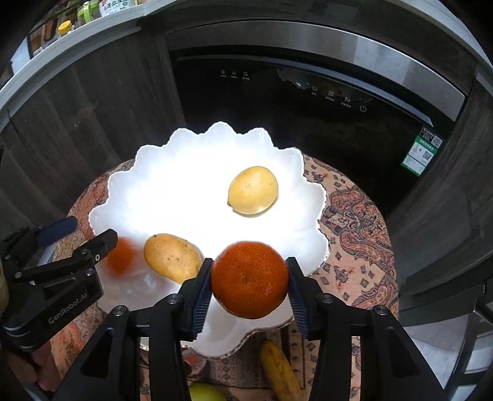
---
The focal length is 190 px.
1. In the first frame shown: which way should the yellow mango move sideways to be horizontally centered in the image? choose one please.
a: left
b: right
b: right
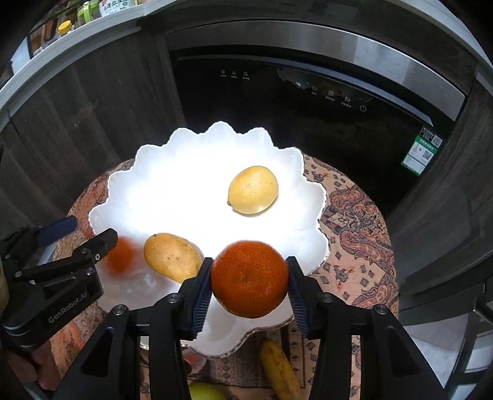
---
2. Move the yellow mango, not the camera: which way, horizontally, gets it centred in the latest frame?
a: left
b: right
b: right
